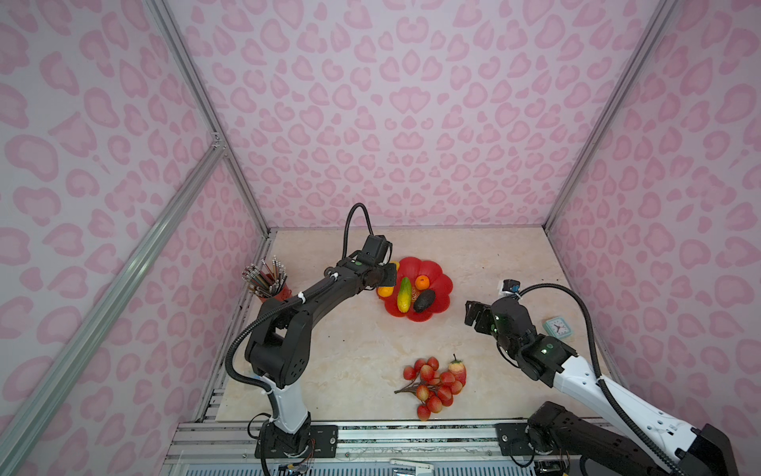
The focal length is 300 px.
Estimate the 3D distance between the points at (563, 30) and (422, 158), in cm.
49.7
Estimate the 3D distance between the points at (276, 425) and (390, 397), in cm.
30.6
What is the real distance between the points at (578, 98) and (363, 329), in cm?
95.6
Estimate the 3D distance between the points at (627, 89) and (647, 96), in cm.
6.0
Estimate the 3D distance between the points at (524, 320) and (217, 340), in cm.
90.9
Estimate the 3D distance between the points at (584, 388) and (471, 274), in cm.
60.5
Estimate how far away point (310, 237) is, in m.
1.218
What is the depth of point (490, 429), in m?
0.773
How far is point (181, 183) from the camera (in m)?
0.796
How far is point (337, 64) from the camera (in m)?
0.821
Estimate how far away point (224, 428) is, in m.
0.782
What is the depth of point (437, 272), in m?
1.047
